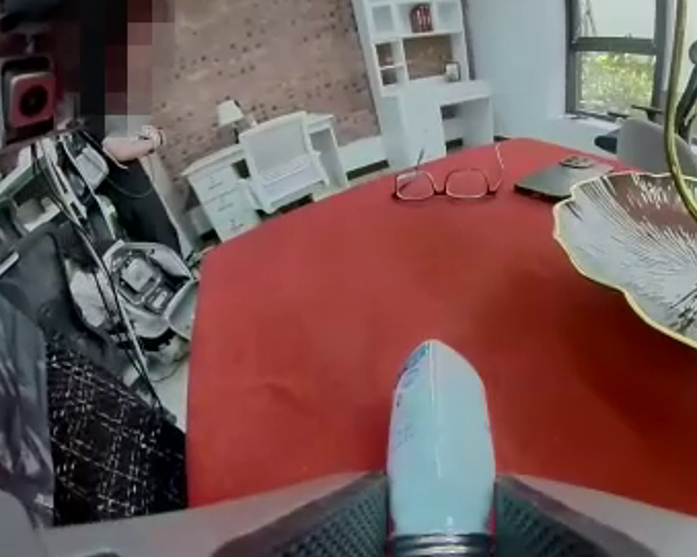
3D distance between the surface at (432, 220) and the surface at (568, 66) ... 3.367 m
3D distance between the surface at (679, 457) and the surface at (527, 383) ... 0.092 m
3D distance between the surface at (358, 317) and the surface at (677, 223) ... 0.288 m
the surface at (432, 220) depth (from camera) ... 0.340 m
the surface at (527, 383) vs the surface at (677, 223) closest ... The surface at (527, 383)
larger camera distance the surface at (679, 457) or the surface at (358, 317) ... The surface at (358, 317)
camera range to the surface at (568, 66) ... 2.247 m
